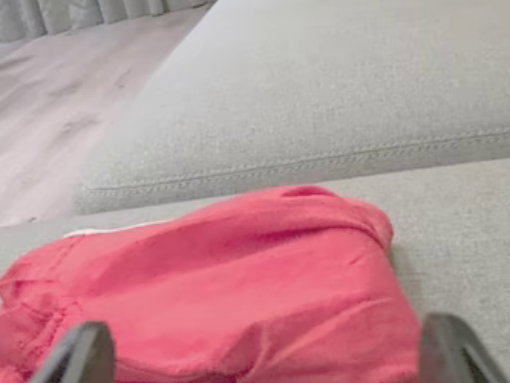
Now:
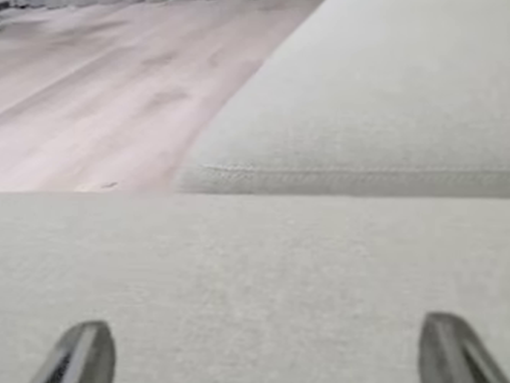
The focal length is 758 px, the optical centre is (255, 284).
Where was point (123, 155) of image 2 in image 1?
[39, 189]
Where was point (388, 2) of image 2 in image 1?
[265, 3]
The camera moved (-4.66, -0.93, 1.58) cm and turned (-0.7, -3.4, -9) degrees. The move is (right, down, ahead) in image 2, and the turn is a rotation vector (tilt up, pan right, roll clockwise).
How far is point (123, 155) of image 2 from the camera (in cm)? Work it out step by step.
Same point in image 1: (39, 189)
Lens distortion: small
Without the rotation = (39, 189) rotated by (0.7, 3.4, 9) degrees = (104, 152)
Parallax in x = 104 - 123 = -19 px
Pixels from centre = 104 - 255 = -151 px
Depth = (focal length * move right - pixels from centre * move ahead) / parallax = (758 * (-4.66) - (-151) * 1.58) / (-19) = (-3532.28 - (-238.58)) / (-19) = -3293.7 / (-19) = 173.4 cm
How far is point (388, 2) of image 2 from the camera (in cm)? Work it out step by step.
Same point in image 1: (265, 3)
Lens distortion: small
Without the rotation = (265, 3) rotated by (0.7, 3.4, 9) degrees = (355, 0)
Parallax in x = 355 - 388 = -33 px
Pixels from centre = 355 - 255 = 100 px
Depth = (focal length * move right - pixels from centre * move ahead) / parallax = (758 * (-4.66) - 100 * 1.58) / (-33) = (-3532.28 - 158) / (-33) = -3690.28 / (-33) = 111.8 cm
